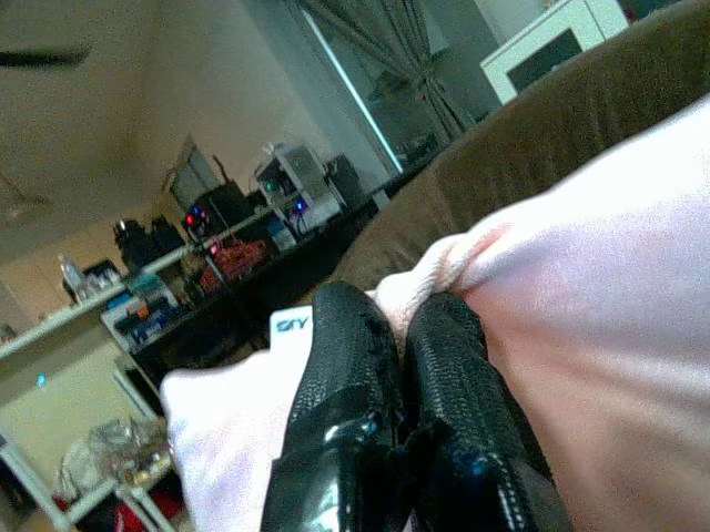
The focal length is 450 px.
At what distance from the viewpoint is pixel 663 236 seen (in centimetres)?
8.1

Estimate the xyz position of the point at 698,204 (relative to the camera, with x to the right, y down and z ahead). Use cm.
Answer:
(6.0, -1.0, 7.8)

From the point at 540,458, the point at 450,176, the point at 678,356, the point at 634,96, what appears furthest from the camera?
the point at 450,176

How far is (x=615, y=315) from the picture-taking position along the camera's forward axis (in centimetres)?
8.6

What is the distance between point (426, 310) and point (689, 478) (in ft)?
0.183

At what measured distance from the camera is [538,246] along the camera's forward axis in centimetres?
9.2

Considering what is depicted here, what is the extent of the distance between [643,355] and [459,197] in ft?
2.285

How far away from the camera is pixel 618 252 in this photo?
0.280ft

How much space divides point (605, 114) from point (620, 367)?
0.577 m

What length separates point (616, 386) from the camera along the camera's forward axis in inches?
3.39

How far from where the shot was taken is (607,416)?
86 mm

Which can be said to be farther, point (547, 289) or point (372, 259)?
point (372, 259)

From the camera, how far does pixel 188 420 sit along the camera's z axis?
125mm

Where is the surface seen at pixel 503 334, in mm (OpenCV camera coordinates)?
(32, 16, 97)

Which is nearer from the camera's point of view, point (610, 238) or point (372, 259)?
point (610, 238)

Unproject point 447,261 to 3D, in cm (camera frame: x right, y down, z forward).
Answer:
(2.0, 0.0, 9.5)

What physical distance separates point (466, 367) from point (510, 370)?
0.106 ft

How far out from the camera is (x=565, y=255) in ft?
0.298

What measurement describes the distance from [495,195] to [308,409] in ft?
2.268

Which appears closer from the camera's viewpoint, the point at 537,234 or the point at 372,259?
the point at 537,234

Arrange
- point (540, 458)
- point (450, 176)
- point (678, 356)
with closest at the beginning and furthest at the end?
point (540, 458)
point (678, 356)
point (450, 176)

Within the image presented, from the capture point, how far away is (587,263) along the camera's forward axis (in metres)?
0.089
